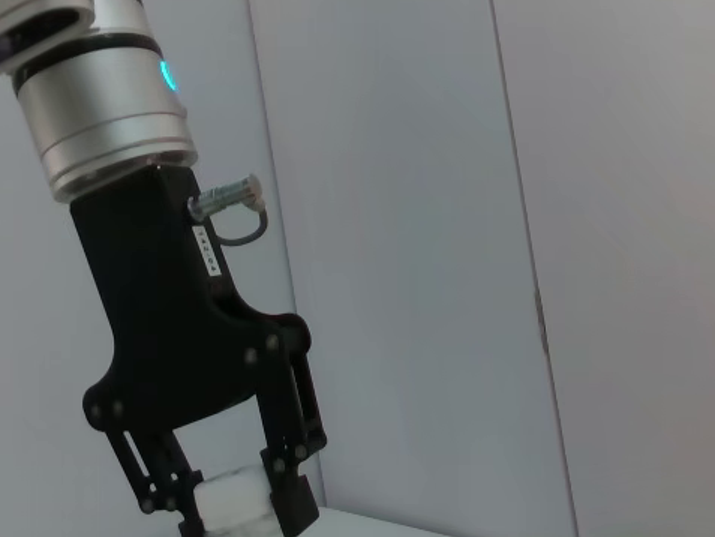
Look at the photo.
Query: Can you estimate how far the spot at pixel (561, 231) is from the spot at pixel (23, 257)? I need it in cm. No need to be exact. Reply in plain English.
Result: The spot at pixel (23, 257) and the spot at pixel (561, 231) sit about 50 cm from each other.
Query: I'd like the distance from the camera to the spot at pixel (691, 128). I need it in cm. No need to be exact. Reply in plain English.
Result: The camera's distance to the spot at pixel (691, 128) comes out to 55 cm.
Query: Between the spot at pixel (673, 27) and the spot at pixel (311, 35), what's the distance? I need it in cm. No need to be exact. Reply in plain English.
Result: The distance separating the spot at pixel (673, 27) and the spot at pixel (311, 35) is roughly 43 cm.
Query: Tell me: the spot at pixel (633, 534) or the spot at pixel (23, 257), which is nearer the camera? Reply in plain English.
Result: Between the spot at pixel (633, 534) and the spot at pixel (23, 257), the one closer to the camera is the spot at pixel (633, 534).
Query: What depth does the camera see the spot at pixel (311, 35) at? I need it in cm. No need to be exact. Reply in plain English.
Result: The camera's distance to the spot at pixel (311, 35) comes out to 90 cm.
